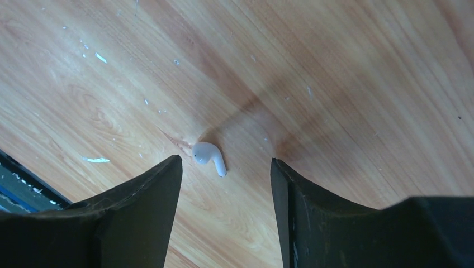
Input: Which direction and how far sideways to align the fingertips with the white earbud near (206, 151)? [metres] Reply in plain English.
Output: Measured left/right from the fingertips, the white earbud near (206, 151) sits 0.012 metres left.
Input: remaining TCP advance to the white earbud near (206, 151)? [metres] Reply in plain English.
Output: For the fingertips to be even with the white earbud near (206, 151), the arm must advance 0.010 metres.
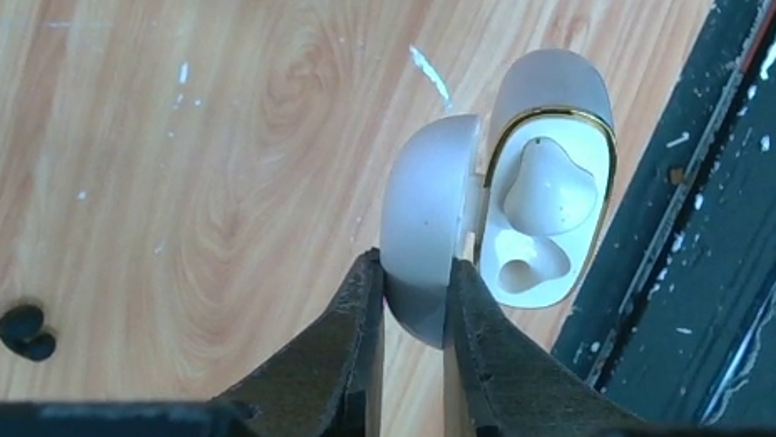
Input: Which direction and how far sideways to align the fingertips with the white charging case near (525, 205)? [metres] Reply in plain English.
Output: Measured left/right from the fingertips, the white charging case near (525, 205) sits 0.020 metres right.
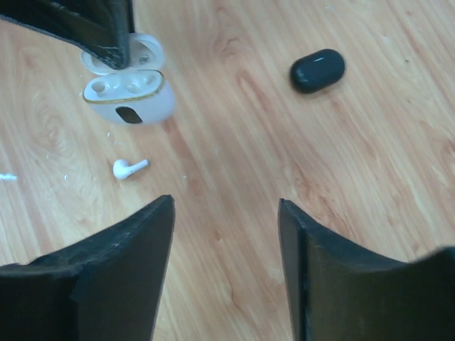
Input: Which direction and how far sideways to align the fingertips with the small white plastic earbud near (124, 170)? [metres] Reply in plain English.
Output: Measured left/right from the fingertips, the small white plastic earbud near (124, 170) sits 0.095 metres left.
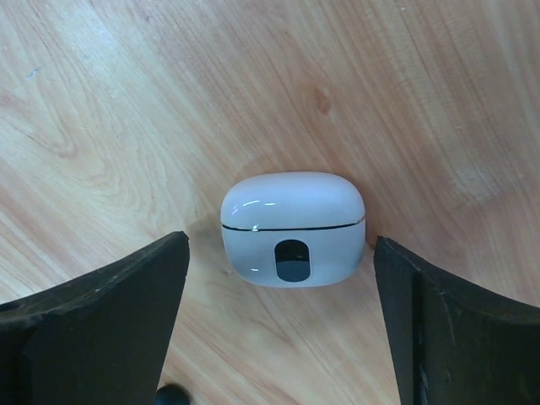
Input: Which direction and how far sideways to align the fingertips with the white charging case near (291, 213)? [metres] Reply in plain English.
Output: Measured left/right from the fingertips, the white charging case near (291, 213) sits 0.005 metres right.
